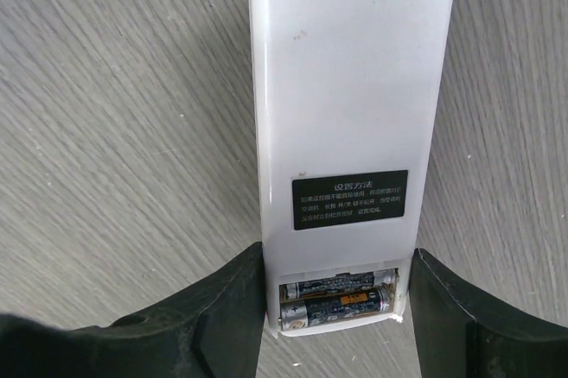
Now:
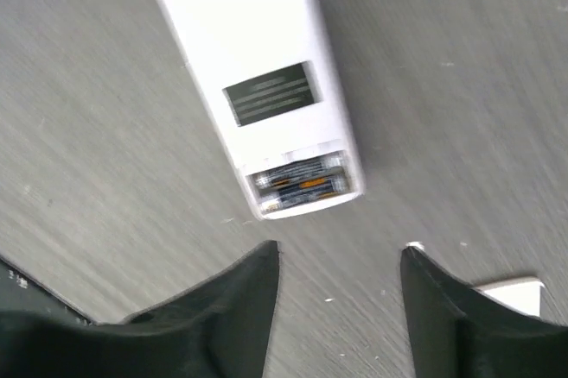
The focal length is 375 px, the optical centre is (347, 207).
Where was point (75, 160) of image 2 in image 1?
[1, 206]
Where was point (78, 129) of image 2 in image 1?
[12, 171]
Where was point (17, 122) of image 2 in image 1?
out of view
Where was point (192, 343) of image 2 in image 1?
on the gripper
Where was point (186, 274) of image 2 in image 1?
hidden
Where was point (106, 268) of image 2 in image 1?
hidden
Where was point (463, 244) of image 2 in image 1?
hidden
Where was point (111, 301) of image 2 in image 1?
hidden
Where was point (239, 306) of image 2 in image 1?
on the gripper
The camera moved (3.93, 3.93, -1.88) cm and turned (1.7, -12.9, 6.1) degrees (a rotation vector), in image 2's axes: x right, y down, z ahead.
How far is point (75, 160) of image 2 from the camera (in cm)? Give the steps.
In image 1: (1, 206)
Lens distortion: small
With the camera's turn undone = (1, 206) rotated by (-1.7, 12.9, -6.1) degrees = (134, 244)
Shift in y = 244 − 160 = 84 px
Pixels from centre = 244 − 207 = 37 px
Depth = (focal length × move down − pixels from centre × move ahead) / shift = (375 × 3.93 − 37 × (-1.88)) / 84 = (1473.75 − (-69.56)) / 84 = 1543.31 / 84 = 18.4 cm
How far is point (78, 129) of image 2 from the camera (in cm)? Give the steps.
In image 1: (12, 171)
Lens distortion: small
With the camera's turn undone = (12, 171) rotated by (-1.7, 12.9, -6.1) degrees = (139, 213)
Shift in y = 213 − 129 = 84 px
Pixels from centre = 213 − 207 = 6 px
Depth = (focal length × move down − pixels from centre × move ahead) / shift = (375 × 3.93 − 6 × (-1.88)) / 84 = (1473.75 − (-11.28)) / 84 = 1485.03 / 84 = 17.7 cm
